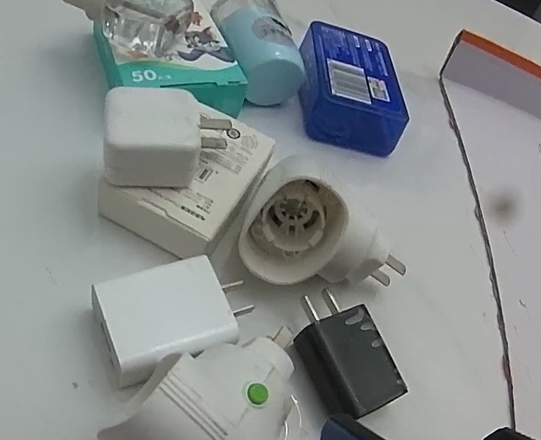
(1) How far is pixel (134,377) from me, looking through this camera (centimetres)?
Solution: Depth: 19.1 centimetres.
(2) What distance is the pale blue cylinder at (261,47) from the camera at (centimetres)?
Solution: About 29.7 centimetres from the camera.
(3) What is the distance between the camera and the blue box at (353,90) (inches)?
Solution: The blue box at (353,90) sits about 12.2 inches away.
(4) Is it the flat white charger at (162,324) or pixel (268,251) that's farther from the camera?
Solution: Probably pixel (268,251).
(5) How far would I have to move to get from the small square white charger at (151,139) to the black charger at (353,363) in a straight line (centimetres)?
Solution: The distance is about 12.5 centimetres.
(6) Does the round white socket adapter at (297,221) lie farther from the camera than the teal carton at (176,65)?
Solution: no
